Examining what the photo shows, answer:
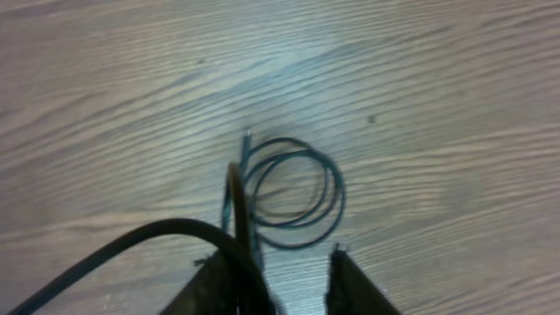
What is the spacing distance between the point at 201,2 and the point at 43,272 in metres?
0.311

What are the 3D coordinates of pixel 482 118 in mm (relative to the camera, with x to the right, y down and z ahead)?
(211, -40, 327)

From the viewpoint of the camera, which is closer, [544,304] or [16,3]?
[16,3]

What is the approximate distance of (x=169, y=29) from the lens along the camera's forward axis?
1.025 feet

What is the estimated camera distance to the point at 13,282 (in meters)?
0.329

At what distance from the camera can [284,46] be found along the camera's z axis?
1.038 ft

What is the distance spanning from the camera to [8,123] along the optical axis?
1.037 ft

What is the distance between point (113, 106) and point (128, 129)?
0.026 m

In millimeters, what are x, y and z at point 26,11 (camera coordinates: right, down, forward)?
(-242, -140, 308)

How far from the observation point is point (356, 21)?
0.316 meters

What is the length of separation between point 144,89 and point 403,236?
0.994ft

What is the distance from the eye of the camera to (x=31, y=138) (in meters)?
0.318

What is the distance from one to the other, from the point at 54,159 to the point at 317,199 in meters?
0.263

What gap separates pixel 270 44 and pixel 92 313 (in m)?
0.326

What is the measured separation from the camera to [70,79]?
0.314 m

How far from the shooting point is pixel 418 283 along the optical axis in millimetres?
341

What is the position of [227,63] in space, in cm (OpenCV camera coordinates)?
(-5.1, -9.3, 31.7)

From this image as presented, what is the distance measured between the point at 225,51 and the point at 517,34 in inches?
11.85

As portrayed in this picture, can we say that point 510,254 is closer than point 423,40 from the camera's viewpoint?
No

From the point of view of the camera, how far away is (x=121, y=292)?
1.093 ft
